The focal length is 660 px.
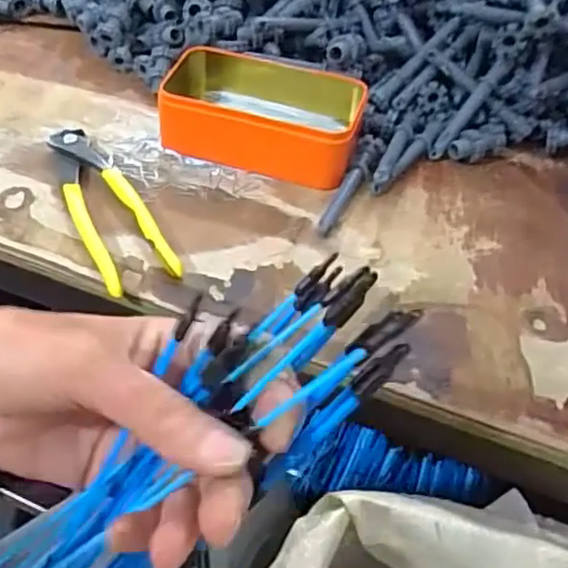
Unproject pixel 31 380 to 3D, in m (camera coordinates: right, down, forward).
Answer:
(-0.086, 0.033, 0.215)

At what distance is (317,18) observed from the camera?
0.53 meters

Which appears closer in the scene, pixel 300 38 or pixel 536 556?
pixel 536 556

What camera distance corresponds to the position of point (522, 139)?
522mm

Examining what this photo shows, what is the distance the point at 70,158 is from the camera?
1.553 ft

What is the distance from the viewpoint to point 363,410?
39.5 centimetres

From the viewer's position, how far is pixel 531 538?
0.37 metres

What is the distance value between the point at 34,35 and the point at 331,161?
12.69 inches

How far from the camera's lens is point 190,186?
0.48 metres

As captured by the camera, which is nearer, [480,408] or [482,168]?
[480,408]

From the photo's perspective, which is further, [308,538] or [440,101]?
[440,101]

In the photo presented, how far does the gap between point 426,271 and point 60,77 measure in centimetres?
34.9

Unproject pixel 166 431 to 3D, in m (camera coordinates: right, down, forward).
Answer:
(-0.038, 0.047, 0.209)

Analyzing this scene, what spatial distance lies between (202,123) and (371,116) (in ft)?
0.43

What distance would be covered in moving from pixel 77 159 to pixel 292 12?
21.2 centimetres

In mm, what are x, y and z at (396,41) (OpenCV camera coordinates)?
(86, -189, 524)

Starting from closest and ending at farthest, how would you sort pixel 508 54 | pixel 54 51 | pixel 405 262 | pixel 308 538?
pixel 308 538 < pixel 405 262 < pixel 508 54 < pixel 54 51

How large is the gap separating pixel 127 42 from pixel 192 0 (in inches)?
3.05

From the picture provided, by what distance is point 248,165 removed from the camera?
48.5 cm

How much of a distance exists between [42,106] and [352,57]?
0.827ft

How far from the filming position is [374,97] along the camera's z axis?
514 mm

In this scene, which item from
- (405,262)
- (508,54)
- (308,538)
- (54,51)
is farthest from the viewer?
(54,51)

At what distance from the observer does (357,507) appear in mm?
362
